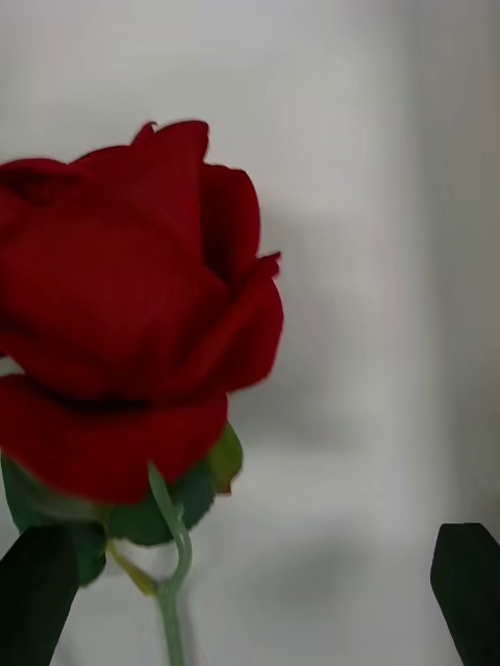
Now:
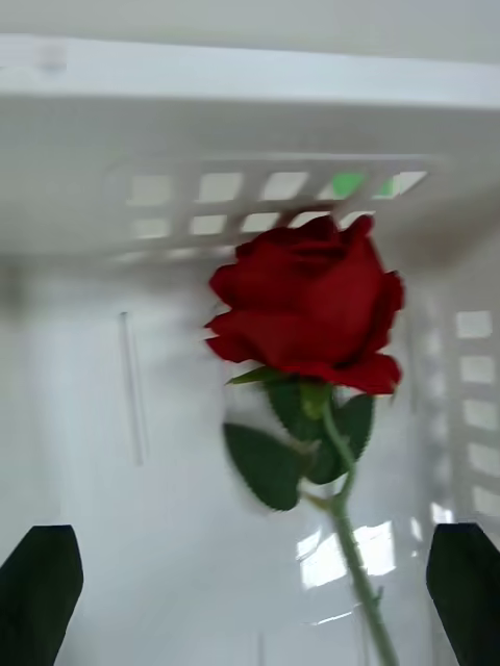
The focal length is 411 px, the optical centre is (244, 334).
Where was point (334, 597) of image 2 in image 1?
out of view
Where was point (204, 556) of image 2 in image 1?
out of view
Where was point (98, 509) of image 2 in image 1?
out of view
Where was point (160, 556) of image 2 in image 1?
out of view
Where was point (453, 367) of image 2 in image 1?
out of view
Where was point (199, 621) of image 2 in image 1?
out of view
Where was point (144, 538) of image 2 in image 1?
out of view
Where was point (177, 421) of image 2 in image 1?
out of view
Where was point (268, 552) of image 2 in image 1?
out of view
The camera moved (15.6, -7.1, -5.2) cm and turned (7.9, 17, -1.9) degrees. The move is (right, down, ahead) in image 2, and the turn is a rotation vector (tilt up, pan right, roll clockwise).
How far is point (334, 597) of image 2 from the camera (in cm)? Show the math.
Match in image 1: out of view, so can't triangulate
Depth ≈ 22.7 cm
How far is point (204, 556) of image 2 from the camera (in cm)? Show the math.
Match in image 1: out of view, so can't triangulate
Depth ≈ 21.1 cm
